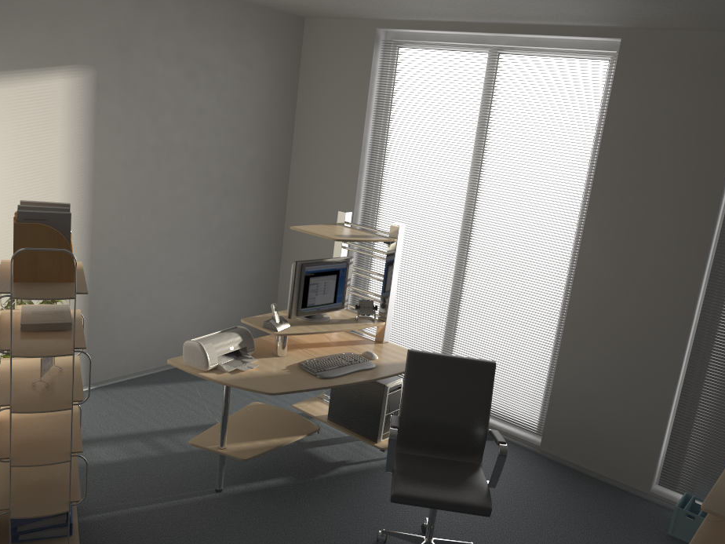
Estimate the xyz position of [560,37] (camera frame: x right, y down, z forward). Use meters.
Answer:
(1.36, -1.61, 4.76)

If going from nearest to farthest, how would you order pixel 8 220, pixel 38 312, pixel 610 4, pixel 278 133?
1. pixel 38 312
2. pixel 610 4
3. pixel 8 220
4. pixel 278 133

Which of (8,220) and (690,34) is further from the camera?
(8,220)

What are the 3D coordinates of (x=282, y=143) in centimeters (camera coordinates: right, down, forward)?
(-71, -115, 623)

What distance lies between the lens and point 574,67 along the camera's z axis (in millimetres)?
4847

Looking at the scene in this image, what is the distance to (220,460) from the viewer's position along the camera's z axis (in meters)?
4.04

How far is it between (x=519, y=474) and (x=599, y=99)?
2.60m

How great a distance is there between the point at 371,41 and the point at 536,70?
1.46m

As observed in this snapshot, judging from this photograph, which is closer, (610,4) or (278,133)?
(610,4)

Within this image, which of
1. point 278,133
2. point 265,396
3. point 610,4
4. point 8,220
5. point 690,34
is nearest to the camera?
point 610,4

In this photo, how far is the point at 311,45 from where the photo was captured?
239 inches

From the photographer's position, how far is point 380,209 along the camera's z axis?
5.88m

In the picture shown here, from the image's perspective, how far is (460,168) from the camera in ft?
18.0

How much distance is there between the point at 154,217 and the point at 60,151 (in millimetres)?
903

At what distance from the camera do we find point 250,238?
620 centimetres

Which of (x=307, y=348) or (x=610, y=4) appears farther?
(x=307, y=348)

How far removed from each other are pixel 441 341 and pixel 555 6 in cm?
269

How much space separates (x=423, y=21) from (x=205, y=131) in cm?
190

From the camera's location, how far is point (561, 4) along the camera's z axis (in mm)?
3910

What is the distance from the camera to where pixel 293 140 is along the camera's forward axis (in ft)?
20.7

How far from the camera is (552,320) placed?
5002 mm

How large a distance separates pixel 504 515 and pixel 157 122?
12.0 ft

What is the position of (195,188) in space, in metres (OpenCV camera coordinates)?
(-1.34, -0.67, 5.60)
